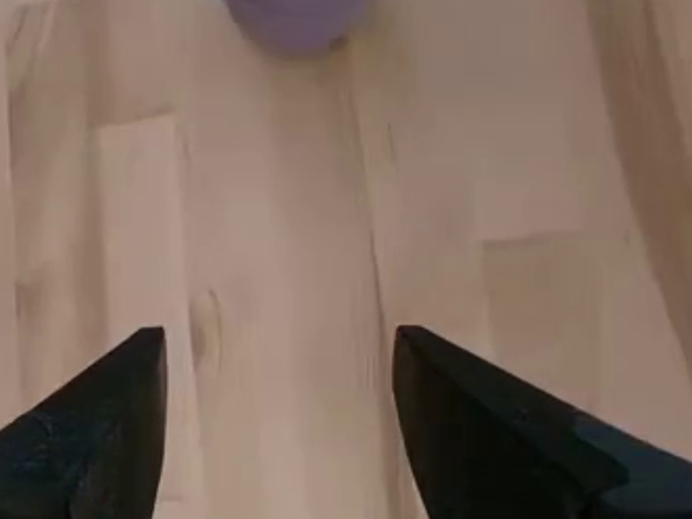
1. How far back from the lens is point (638,140) (inches)?
12.9 inches
2. Depth of point (3,269) minus depth of point (522,394) (inches)?
9.7 inches
3. How much distance separates the camera from point (440,315) (inches)?
12.6 inches
4. depth of point (384,228)
[inches]
12.9 inches
5. what's the real distance point (3,269) to point (576,307)
[inches]
11.0 inches
6. how far away is point (553,38) from the camera in this shot
[inches]
13.2 inches
7. I'd like the distance from the camera to point (576,307). [inches]
12.6 inches
